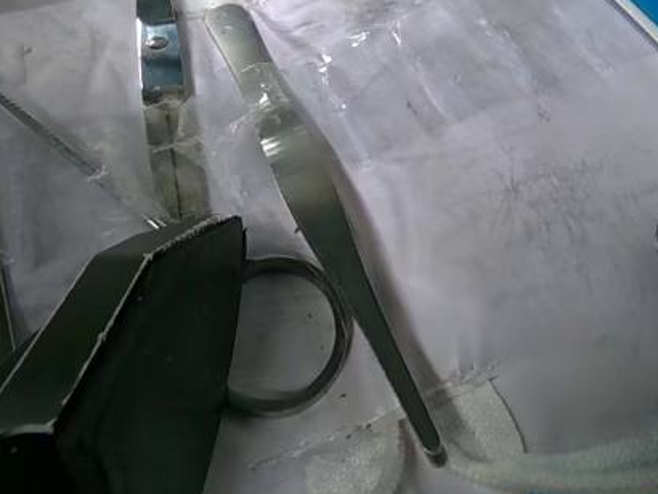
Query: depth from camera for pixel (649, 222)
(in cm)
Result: 10.5 centimetres
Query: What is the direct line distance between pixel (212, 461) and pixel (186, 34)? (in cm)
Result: 9.5 centimetres
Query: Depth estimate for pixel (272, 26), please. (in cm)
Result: 14.3 centimetres
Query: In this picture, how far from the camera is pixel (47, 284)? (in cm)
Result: 10.8 centimetres
